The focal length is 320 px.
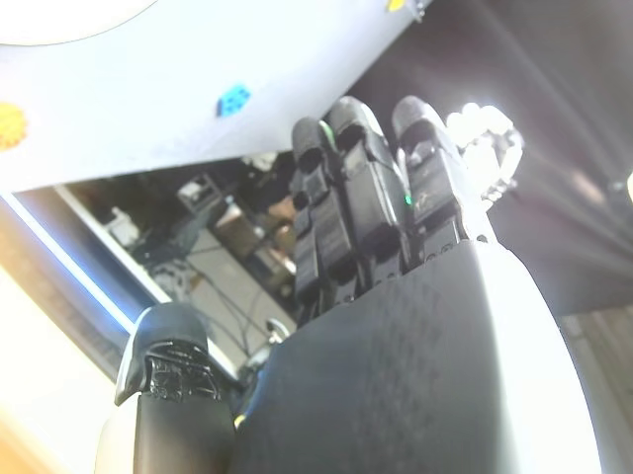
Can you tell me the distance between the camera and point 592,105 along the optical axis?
2.230ft

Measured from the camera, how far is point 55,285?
0.47m

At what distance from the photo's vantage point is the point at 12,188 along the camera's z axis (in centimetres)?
28.0

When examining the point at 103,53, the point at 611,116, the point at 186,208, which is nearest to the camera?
the point at 103,53

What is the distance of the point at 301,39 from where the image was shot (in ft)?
1.44

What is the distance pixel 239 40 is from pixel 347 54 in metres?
0.31

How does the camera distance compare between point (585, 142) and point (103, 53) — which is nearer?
point (103, 53)

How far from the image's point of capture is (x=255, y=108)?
1.644 ft

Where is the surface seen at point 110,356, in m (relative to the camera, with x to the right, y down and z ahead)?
(-0.335, 0.154, 0.474)

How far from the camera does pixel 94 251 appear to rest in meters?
0.53

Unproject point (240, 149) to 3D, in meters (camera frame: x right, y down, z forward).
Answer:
(-0.176, -0.185, 0.586)

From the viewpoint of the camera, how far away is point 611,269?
2.765 feet

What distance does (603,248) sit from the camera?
0.82 metres

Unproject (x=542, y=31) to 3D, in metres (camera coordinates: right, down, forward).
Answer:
(0.415, -0.451, 0.650)

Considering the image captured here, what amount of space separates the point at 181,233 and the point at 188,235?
0.104 ft

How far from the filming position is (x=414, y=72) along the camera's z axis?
76.2 centimetres

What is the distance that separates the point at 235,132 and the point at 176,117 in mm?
145

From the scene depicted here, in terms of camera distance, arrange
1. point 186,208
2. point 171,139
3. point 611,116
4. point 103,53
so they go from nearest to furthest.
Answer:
point 103,53
point 171,139
point 611,116
point 186,208

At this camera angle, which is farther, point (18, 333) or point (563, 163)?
point (563, 163)

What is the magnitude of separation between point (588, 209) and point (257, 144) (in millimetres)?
786

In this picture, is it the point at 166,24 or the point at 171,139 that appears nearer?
the point at 166,24

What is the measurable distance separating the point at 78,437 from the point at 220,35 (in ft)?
1.75

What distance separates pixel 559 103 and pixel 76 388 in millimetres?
1019
